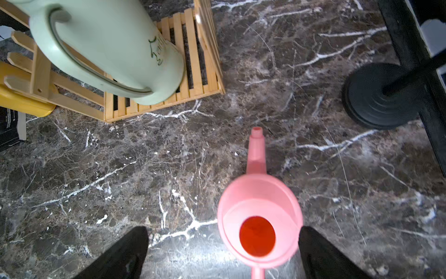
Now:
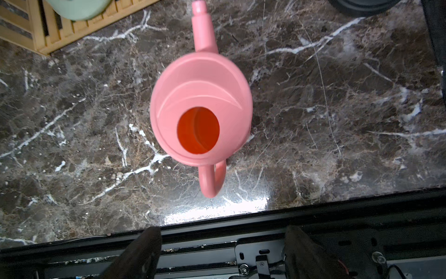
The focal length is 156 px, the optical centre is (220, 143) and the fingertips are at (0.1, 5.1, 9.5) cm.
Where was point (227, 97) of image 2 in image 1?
[283, 214]
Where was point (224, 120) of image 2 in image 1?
[280, 233]
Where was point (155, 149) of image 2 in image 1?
[193, 215]
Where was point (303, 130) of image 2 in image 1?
[330, 217]
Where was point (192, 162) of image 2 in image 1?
[248, 262]
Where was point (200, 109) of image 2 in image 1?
[258, 217]
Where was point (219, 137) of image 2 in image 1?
[275, 246]
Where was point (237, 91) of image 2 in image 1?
[291, 211]
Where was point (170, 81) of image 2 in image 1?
[236, 194]
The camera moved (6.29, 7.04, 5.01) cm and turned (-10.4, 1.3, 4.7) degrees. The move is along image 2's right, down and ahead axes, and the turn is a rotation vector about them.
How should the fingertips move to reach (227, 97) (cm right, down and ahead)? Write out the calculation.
In image 1: (283, 214)
Lens distortion: small, but non-square pixels can throw off triangulation
Depth by eye ≈ 13.1 cm
Right of the camera ≈ 0.6 cm
Down from the camera ≈ -3.6 cm
From the fingertips = (right, down, depth) - fingertips = (0.6, -3.6, 13.1) - (0.1, 5.1, 9.5) = (0.5, -8.7, 3.6) cm
Between the fingers? no
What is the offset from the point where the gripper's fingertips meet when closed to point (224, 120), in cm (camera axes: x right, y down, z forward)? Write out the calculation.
In image 1: (280, 233)
Lens distortion: small, but non-square pixels can throw off triangulation
Depth by eye ≈ 13.3 cm
Right of the camera ≈ 0.3 cm
Down from the camera ≈ -1.8 cm
From the fingertips = (right, down, depth) - fingertips = (0.3, -1.8, 13.3) - (0.1, 5.1, 9.5) = (0.2, -6.9, 3.8) cm
Between the fingers? no
